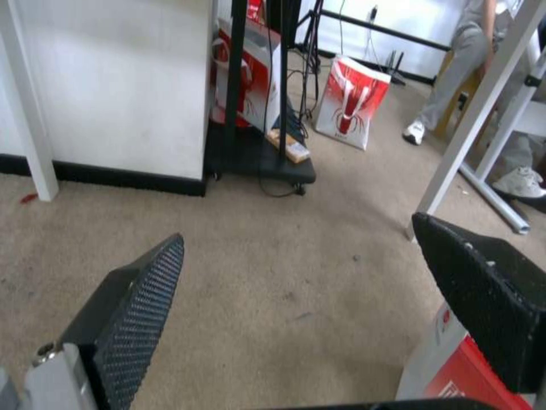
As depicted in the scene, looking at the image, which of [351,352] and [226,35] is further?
[226,35]

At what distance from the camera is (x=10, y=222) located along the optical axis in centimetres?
71.2

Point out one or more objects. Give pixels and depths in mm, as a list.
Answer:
- bag (449, 364): 425 mm

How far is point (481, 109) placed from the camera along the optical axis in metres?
0.80

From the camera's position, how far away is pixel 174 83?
30.37 inches

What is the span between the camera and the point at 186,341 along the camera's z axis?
615 millimetres

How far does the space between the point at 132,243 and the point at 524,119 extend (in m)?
1.83

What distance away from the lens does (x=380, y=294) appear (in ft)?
2.77

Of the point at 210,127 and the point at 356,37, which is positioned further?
the point at 356,37

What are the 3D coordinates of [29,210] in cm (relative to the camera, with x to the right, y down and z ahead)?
(-68.1, -0.1, 75.1)

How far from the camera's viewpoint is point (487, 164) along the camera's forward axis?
146.1cm

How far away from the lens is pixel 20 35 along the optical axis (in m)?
0.67

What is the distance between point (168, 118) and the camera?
32.09 inches

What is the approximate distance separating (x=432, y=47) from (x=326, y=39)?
1.06 metres

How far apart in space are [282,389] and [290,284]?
0.24 metres

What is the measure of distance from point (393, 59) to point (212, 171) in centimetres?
268.2

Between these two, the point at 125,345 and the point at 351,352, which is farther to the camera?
the point at 351,352

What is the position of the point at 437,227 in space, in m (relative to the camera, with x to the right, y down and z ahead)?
(0.061, 0.005, 0.103)
